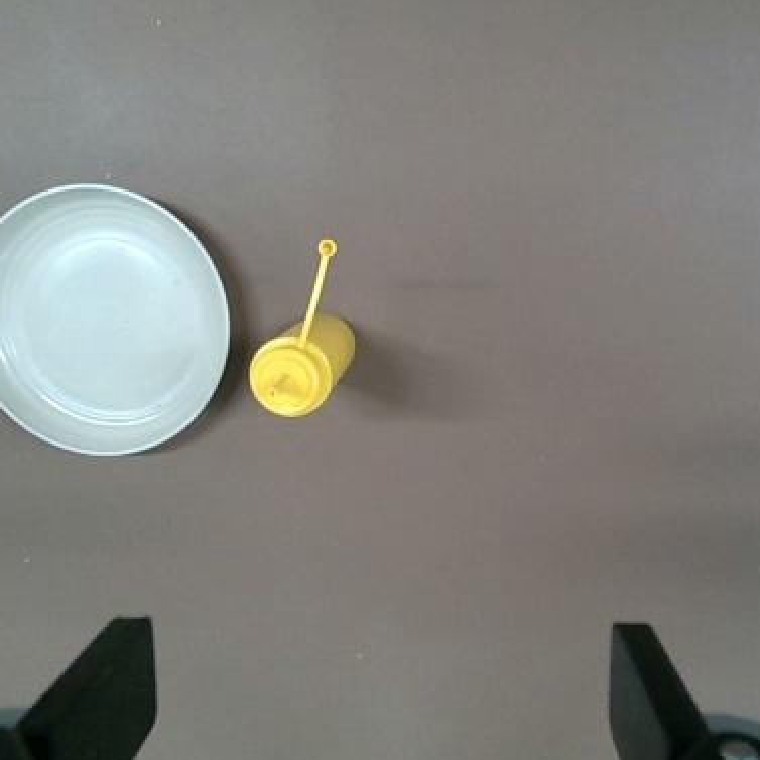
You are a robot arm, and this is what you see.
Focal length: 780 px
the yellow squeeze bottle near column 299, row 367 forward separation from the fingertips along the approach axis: 27 cm.
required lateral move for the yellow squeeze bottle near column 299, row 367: Left.
